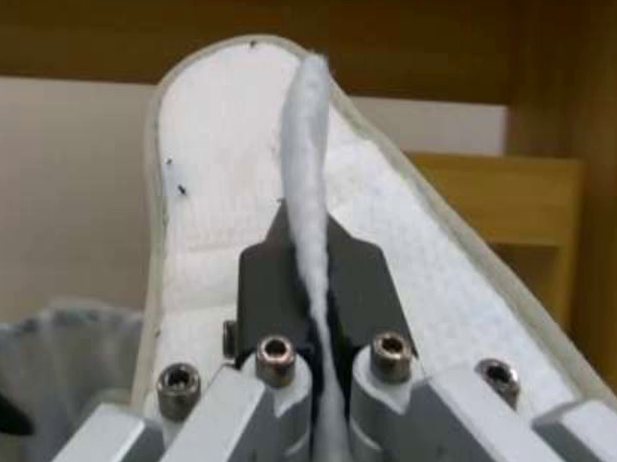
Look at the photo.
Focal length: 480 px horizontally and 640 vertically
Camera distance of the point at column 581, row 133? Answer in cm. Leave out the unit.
73.3

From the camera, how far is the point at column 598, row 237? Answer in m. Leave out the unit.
0.705

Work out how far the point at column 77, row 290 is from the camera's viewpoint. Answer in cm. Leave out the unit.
113.5

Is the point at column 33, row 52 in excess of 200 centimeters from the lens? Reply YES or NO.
NO

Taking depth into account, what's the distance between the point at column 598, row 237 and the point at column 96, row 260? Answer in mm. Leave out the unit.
1020

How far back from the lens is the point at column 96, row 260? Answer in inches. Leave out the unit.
44.8

